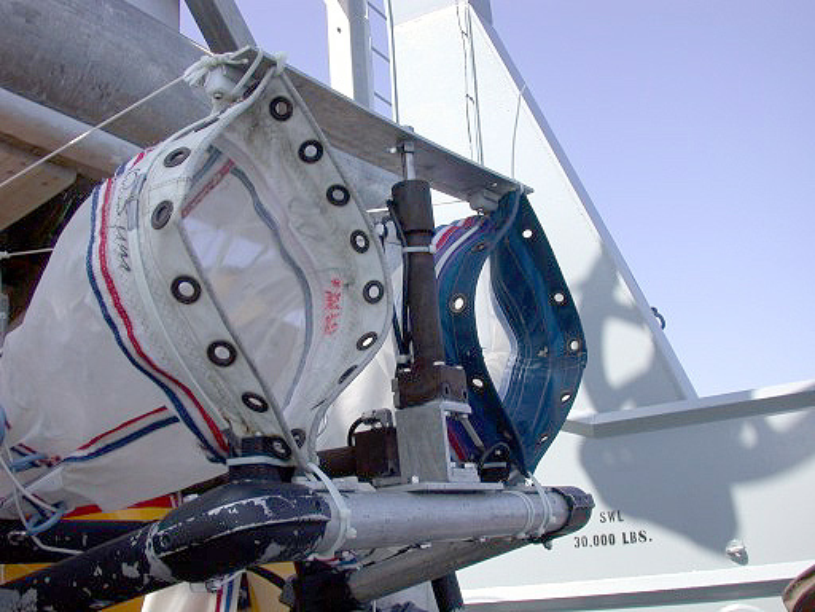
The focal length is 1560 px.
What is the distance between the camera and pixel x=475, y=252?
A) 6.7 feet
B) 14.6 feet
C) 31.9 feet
A)
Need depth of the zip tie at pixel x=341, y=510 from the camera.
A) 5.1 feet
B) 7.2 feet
A)
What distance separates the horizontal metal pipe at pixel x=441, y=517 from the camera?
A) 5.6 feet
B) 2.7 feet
A)
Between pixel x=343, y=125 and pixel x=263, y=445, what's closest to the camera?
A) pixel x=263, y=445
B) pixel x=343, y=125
A)
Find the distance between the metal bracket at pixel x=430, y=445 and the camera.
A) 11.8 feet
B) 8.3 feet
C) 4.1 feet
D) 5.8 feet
D)
